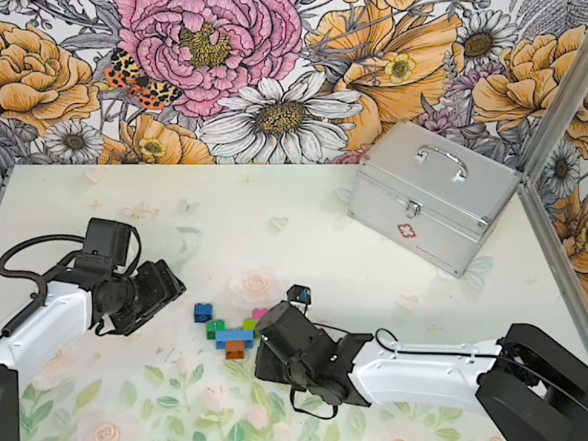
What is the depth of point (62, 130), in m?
1.194
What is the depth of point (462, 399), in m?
0.538
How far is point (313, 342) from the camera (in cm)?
72.1
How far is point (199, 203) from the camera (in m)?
1.178
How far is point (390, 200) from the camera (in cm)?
104.3
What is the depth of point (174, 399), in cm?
90.8
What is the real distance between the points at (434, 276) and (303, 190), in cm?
32.3
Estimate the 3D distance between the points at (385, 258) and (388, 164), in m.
0.192
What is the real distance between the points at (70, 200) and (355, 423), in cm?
72.6
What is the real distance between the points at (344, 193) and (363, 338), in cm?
57.0
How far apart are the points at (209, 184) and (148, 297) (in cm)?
45.1
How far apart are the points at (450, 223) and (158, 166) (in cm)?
63.7
